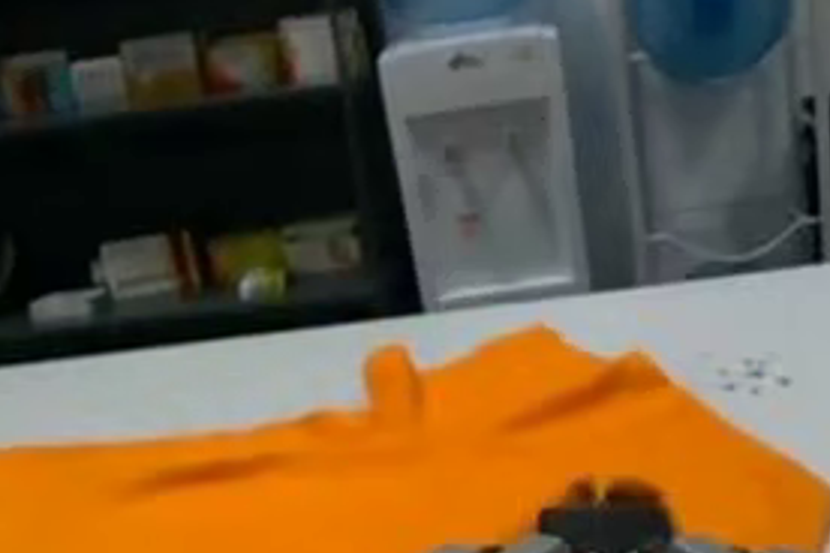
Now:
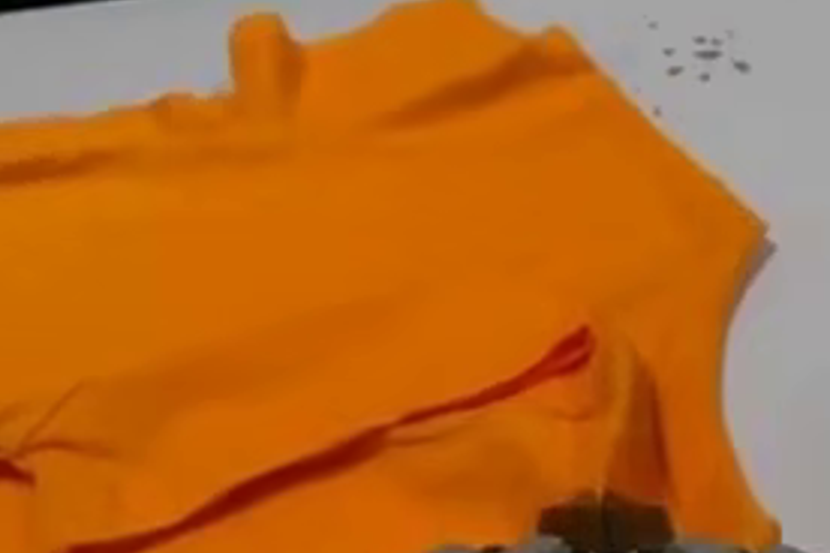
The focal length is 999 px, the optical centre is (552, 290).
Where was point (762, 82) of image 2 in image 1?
[807, 393]
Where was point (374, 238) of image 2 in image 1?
[506, 518]
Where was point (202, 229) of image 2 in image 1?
[359, 515]
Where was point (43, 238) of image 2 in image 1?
[224, 524]
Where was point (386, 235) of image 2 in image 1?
[515, 516]
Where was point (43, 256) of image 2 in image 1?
[226, 538]
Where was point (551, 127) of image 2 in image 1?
[639, 431]
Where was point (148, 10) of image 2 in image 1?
[283, 345]
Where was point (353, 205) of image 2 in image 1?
[484, 494]
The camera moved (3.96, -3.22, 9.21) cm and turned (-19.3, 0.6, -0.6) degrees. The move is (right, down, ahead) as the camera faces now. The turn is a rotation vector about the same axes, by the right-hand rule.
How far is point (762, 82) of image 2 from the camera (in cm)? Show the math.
In image 1: (807, 393)
Lens distortion: small
Corrected for the turn = (807, 393) rotated by (19.3, -0.6, 0.6) degrees = (802, 55)
Disparity in x = 802 − 762 = 40 px
Pixels from centre = 802 − 552 = 250 px
Depth = (focal length × move right − pixels from centre × move ahead) ÷ disparity = (999 × 3.96 − 250 × 9.21) ÷ 40 = (3956.04 − 2302.5) ÷ 40 = 1653.54 ÷ 40 = 41.3 cm
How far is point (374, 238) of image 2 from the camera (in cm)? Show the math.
In image 1: (506, 518)
Lens distortion: small
Corrected for the turn = (506, 518) rotated by (19.3, -0.6, 0.6) degrees = (496, 177)
Disparity in x = 496 − 374 = 122 px
Pixels from centre = 496 − 552 = -56 px
Depth = (focal length × move right − pixels from centre × move ahead) ÷ disparity = (999 × 3.96 − (-56) × 9.21) ÷ 122 = (3956.04 − (-515.76)) ÷ 122 = 4471.8 ÷ 122 = 36.7 cm
